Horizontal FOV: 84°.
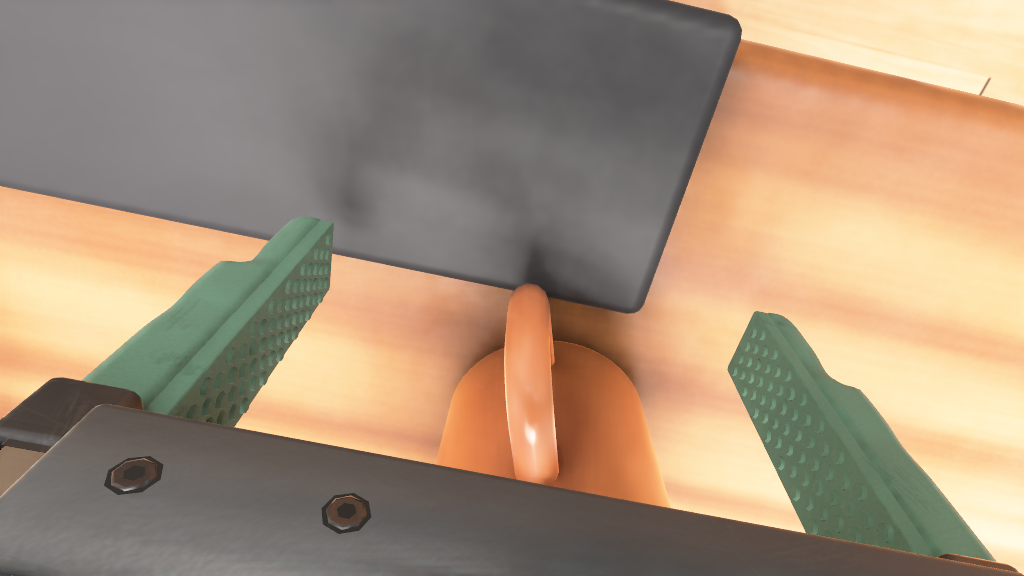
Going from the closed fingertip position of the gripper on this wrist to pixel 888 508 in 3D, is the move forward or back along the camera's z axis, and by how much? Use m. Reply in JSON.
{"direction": "back", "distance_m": 0.059}

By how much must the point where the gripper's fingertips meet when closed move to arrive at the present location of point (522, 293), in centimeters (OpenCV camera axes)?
(-0.5, -0.1, -0.1)

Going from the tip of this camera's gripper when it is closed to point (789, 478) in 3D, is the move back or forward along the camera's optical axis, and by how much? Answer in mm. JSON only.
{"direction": "back", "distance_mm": 31}

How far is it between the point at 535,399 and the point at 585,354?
69mm

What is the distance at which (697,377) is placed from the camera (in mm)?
207

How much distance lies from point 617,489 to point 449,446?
54mm

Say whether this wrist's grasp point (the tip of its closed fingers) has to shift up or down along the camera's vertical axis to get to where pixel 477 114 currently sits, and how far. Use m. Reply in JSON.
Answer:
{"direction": "up", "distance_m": 0.050}

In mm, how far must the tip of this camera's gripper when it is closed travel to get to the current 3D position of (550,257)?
25

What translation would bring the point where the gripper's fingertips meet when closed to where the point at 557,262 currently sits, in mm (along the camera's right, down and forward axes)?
(6, -11, 22)

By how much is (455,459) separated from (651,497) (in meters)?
0.054

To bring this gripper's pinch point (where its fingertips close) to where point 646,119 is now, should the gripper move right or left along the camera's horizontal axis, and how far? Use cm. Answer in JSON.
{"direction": "right", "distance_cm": 2.9}

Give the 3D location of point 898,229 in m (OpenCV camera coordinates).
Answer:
(0.120, -0.018, 0.178)

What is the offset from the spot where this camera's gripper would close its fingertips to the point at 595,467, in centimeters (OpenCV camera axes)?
(1.4, 4.3, -0.6)

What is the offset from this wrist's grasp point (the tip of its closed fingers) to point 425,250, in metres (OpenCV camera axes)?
(-0.034, -0.014, 0.022)

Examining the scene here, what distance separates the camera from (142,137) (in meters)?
0.162

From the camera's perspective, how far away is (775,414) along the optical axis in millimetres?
131

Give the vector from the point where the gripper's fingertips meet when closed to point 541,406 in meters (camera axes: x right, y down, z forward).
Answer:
(-0.001, 0.024, -0.024)

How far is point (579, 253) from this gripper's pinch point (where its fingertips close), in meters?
0.028

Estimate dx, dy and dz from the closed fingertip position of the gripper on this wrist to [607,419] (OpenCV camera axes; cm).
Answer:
(2.0, 3.5, 1.4)

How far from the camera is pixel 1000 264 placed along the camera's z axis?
182 millimetres
